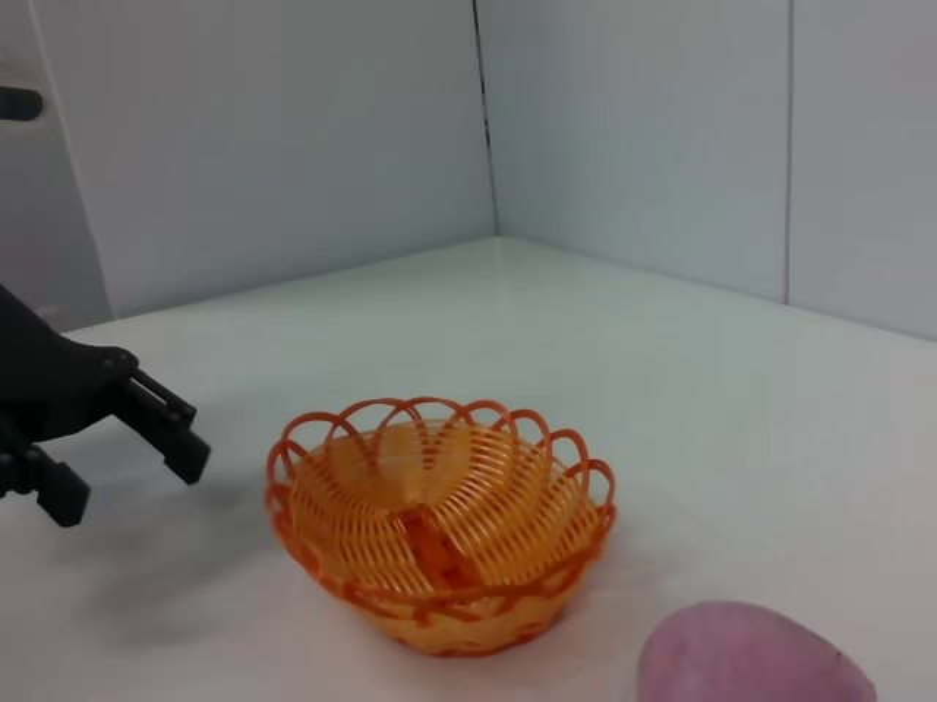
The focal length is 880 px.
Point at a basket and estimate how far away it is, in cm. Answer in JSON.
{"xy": [352, 511], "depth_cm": 37.7}
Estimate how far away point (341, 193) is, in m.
0.847
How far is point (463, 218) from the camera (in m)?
0.920
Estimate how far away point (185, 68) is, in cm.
75.1
